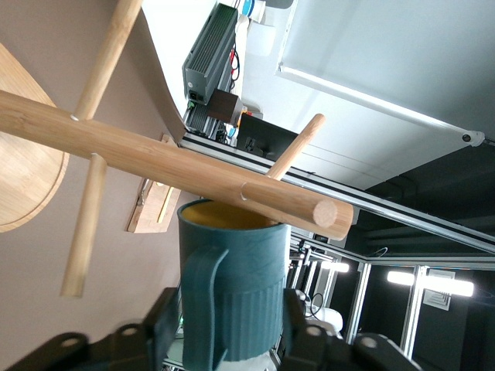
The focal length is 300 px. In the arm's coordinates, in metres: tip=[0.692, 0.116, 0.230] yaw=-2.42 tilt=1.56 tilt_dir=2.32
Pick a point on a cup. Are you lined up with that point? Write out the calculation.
Cup: pixel (232, 290)
Going straight down, the gripper lands at: (231, 302)
Gap right in the picture ≈ 0.011 m
Gap up in the picture ≈ 0.011 m
Picture right, in the arm's axes = (cos(yaw), sin(yaw)) = (cos(-2.42), sin(-2.42)) = (-0.751, -0.661)
Picture up, in the arm's axes = (-sin(yaw), cos(yaw)) = (0.661, -0.751)
Move = gap right × picture right + gap up × picture up = 0.011 × (-0.751, -0.661) + 0.011 × (0.661, -0.751) = (-0.001, -0.016) m
Goal = tip + move = (0.692, 0.116) + (-0.001, -0.016) = (0.691, 0.100) m
Length of the move = √((-0.001)² + (-0.016)²) = 0.016 m
Lined up (within 0.02 m)? 0.016 < 0.02, so yes
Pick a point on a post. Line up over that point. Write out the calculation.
Post: pixel (170, 166)
Going straight down, the gripper lands at: (231, 302)
Gap right in the picture ≈ 0.060 m (measured in the arm's xy plane; from this camera angle, the point appears left of the landing spot)
Gap up in the picture ≈ -0.015 m (measured in the arm's xy plane; from this camera angle, the point appears above the landing spot)
Picture right, in the arm's axes = (cos(yaw), sin(yaw)) = (cos(-2.42), sin(-2.42)) = (-0.751, -0.661)
Picture up, in the arm's axes = (-sin(yaw), cos(yaw)) = (0.661, -0.751)
Move = gap right × picture right + gap up × picture up = 0.060 × (-0.751, -0.661) + (-0.015) × (0.661, -0.751) = (-0.055, -0.028) m
Goal = tip + move = (0.692, 0.116) + (-0.055, -0.028) = (0.637, 0.088) m
Length of the move = √((-0.055)² + (-0.028)²) = 0.062 m
Lined up before moving (within 0.02 m)? 0.062 ≥ 0.02, so no
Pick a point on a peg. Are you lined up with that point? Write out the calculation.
Peg: pixel (293, 147)
Going straight down, the gripper lands at: (231, 302)
Gap right in the picture ≈ 0.097 m
Gap up in the picture ≈ -0.053 m (measured in the arm's xy plane; from this camera angle, the point appears above the landing spot)
Picture right, in the arm's axes = (cos(yaw), sin(yaw)) = (cos(-2.42), sin(-2.42)) = (-0.751, -0.661)
Picture up, in the arm's axes = (-sin(yaw), cos(yaw)) = (0.661, -0.751)
Move = gap right × picture right + gap up × picture up = 0.097 × (-0.751, -0.661) + (-0.053) × (0.661, -0.751) = (-0.108, -0.024) m
Goal = tip + move = (0.692, 0.116) + (-0.108, -0.024) = (0.584, 0.092) m
Length of the move = √((-0.108)² + (-0.024)²) = 0.111 m
Lined up (within 0.02 m)? 0.111 ≥ 0.02, so no
